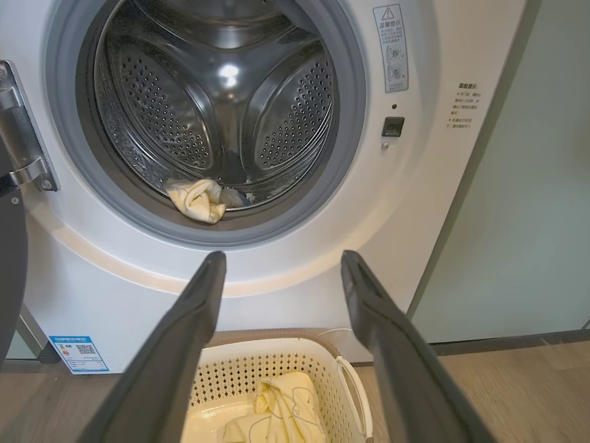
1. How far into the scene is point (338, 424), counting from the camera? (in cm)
45.2
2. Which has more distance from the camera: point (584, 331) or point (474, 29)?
point (584, 331)
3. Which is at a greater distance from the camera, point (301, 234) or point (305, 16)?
point (301, 234)
